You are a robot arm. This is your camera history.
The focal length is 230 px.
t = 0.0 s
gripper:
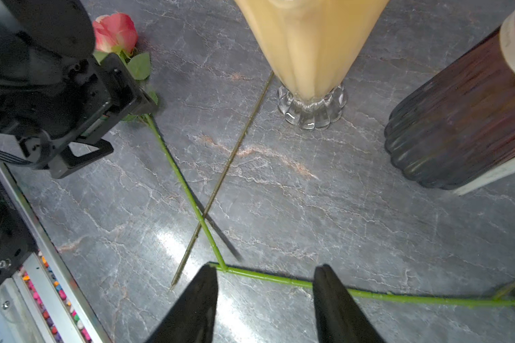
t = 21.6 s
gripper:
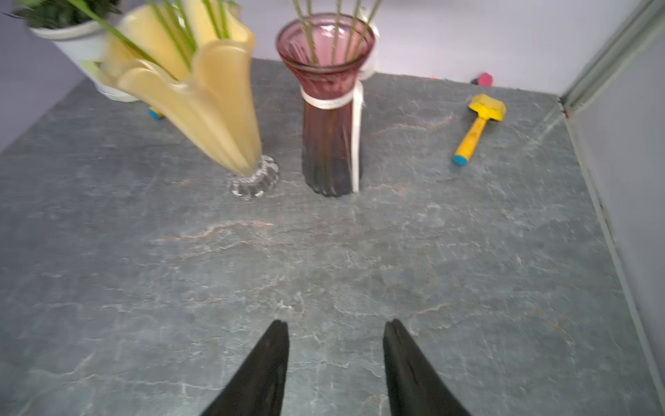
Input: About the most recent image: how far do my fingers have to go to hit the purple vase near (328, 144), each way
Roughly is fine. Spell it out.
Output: zero inches left, one inch up, nine inches forward
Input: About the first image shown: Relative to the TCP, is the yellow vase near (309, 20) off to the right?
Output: yes
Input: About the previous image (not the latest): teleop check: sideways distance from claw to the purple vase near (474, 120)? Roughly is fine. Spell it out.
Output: six inches right
